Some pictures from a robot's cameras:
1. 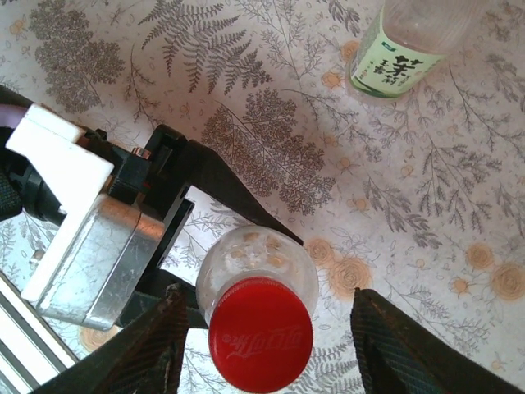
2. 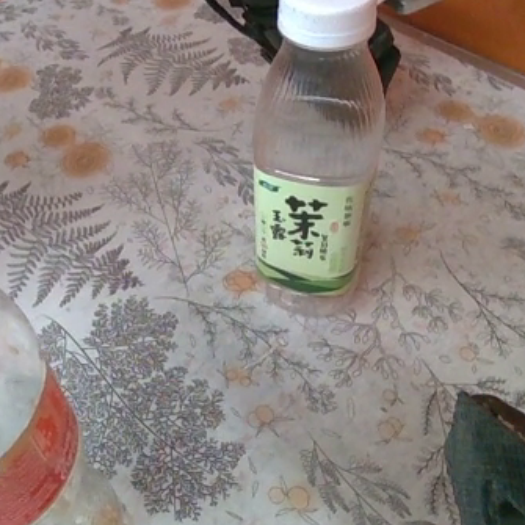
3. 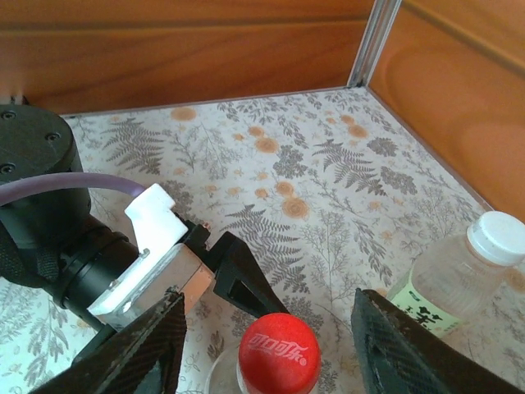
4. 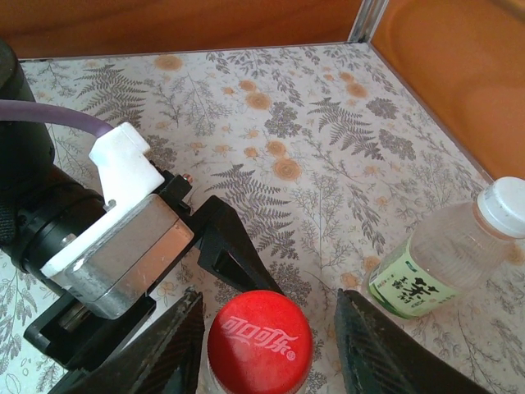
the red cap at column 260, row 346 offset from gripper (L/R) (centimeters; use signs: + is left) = 0.3
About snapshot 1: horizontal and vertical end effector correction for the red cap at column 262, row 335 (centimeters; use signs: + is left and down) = [0.2, 0.1]
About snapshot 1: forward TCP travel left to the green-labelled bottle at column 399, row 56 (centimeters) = 19.4
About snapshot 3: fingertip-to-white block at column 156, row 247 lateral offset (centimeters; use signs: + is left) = 5.3
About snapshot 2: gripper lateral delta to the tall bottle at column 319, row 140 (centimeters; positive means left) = -4.7
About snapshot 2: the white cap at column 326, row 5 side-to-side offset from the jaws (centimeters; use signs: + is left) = -4.3
